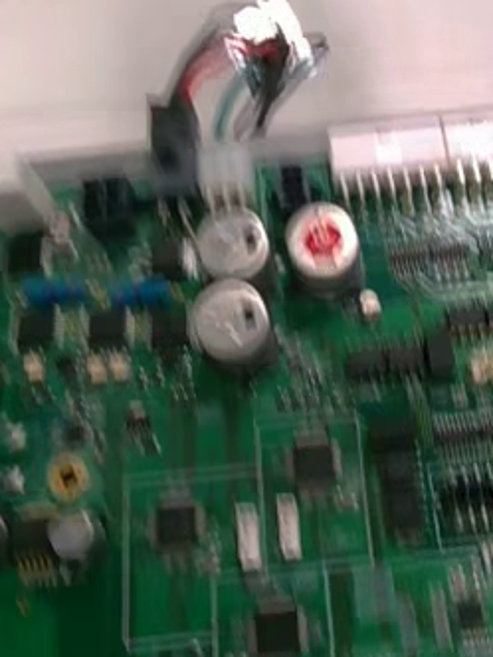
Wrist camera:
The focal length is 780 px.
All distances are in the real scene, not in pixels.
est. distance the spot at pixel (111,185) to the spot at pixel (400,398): 98mm.
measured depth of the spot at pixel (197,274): 215mm.
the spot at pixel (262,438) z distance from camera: 201mm.
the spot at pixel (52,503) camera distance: 203mm.
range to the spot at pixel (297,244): 198mm.
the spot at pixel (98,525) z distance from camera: 196mm.
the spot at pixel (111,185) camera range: 219mm.
